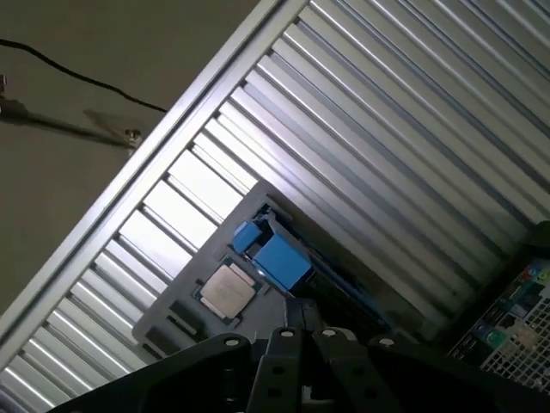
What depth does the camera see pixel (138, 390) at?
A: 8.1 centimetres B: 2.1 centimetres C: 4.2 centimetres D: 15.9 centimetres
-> A: 8.1 centimetres
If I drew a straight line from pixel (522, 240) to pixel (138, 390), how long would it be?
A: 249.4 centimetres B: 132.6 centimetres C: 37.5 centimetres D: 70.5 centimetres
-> C: 37.5 centimetres
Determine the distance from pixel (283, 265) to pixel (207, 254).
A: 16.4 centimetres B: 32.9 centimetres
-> A: 16.4 centimetres
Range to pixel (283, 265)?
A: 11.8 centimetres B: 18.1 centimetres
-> B: 18.1 centimetres
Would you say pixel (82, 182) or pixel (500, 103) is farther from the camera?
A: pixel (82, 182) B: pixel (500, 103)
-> A: pixel (82, 182)
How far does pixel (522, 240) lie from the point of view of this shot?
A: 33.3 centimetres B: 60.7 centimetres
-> A: 33.3 centimetres
